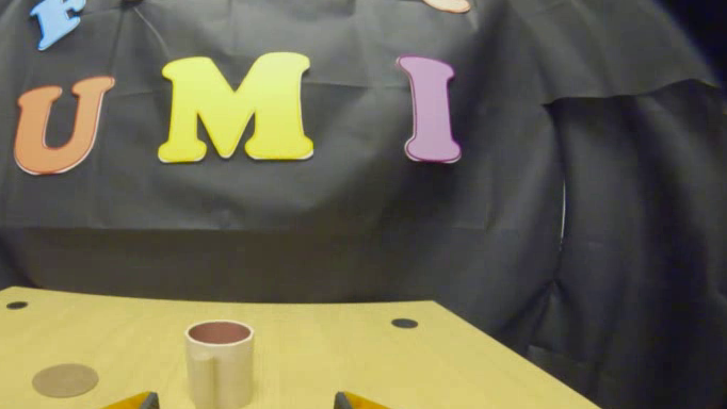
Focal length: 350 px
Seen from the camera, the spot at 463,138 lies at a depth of 88.3 cm.
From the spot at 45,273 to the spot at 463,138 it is 113.7 cm.
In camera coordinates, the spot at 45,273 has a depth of 58.7 cm.
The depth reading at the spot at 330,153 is 79.5 cm.
